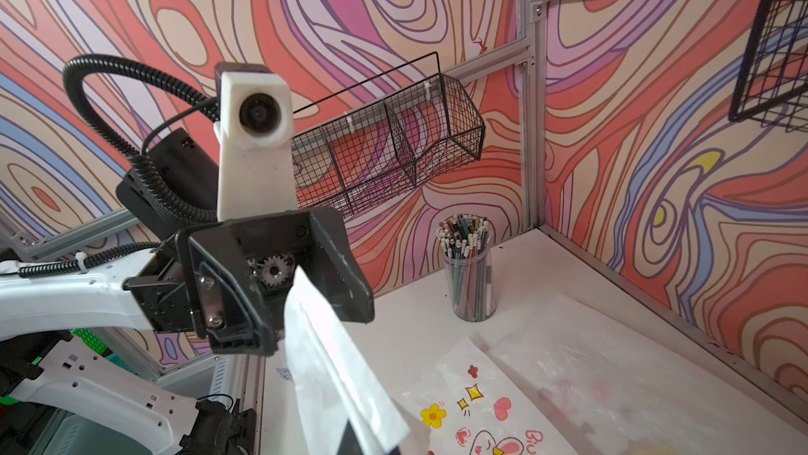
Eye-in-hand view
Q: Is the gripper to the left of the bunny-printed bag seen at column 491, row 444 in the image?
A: Yes.
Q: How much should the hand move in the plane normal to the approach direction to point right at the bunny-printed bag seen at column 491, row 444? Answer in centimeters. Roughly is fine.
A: Move the gripper 17 centimeters to the right and 34 centimeters down.
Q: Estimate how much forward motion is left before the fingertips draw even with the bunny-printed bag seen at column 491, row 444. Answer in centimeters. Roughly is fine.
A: Estimated 22 centimeters.
